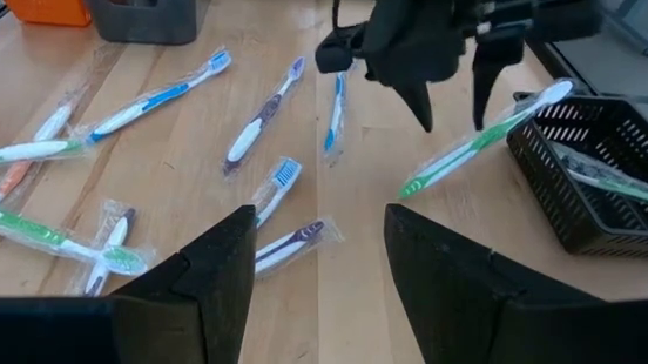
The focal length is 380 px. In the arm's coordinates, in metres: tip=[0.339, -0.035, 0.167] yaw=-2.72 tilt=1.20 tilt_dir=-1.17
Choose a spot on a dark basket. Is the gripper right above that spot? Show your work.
Dark basket: at (600, 129)
Where the gripper would land: below the image
Gap right in the image ≈ 0.305 m
Gap up in the image ≈ 0.221 m
Image right, in the arm's axes = (cos(yaw), sin(yaw)) = (cos(-2.72), sin(-2.72)) = (-0.912, -0.409)
Image up, in the arm's axes = (-sin(yaw), cos(yaw)) = (0.409, -0.912)
Move = gap right × image right + gap up × image up = 0.305 × (-0.912, -0.409) + 0.221 × (0.409, -0.912) = (-0.188, -0.326) m
New position = tip + move = (0.339, -0.035) + (-0.188, -0.326) = (0.151, -0.361) m
Distance to move = √((-0.188)² + (-0.326)²) = 0.376 m
Lined up (within 0.02 m)? 0.376 ≥ 0.02, so no
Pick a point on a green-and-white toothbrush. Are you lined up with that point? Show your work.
Green-and-white toothbrush: at (438, 174)
Where the gripper would land: below the image
Gap right in the image ≈ 0.131 m
Gap up in the image ≈ 0.164 m
Image right, in the arm's axes = (cos(yaw), sin(yaw)) = (cos(-2.72), sin(-2.72)) = (-0.912, -0.409)
Image up, in the arm's axes = (-sin(yaw), cos(yaw)) = (0.409, -0.912)
Move = gap right × image right + gap up × image up = 0.131 × (-0.912, -0.409) + 0.164 × (0.409, -0.912) = (-0.052, -0.203) m
New position = tip + move = (0.339, -0.035) + (-0.052, -0.203) = (0.287, -0.238) m
Distance to move = √((-0.052)² + (-0.203)²) = 0.210 m
Lined up (within 0.02 m)? 0.210 ≥ 0.02, so no
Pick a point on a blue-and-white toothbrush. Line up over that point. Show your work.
Blue-and-white toothbrush: at (152, 100)
Where the gripper would land: below the image
Gap right in the image ≈ -0.138 m
Gap up in the image ≈ 0.255 m
Image right, in the arm's axes = (cos(yaw), sin(yaw)) = (cos(-2.72), sin(-2.72)) = (-0.912, -0.409)
Image up, in the arm's axes = (-sin(yaw), cos(yaw)) = (0.409, -0.912)
Move = gap right × image right + gap up × image up = -0.138 × (-0.912, -0.409) + 0.255 × (0.409, -0.912) = (0.230, -0.176) m
New position = tip + move = (0.339, -0.035) + (0.230, -0.176) = (0.569, -0.211) m
Distance to move = √(0.230² + (-0.176)²) = 0.290 m
Lined up before moving (within 0.02 m)? 0.290 ≥ 0.02, so no
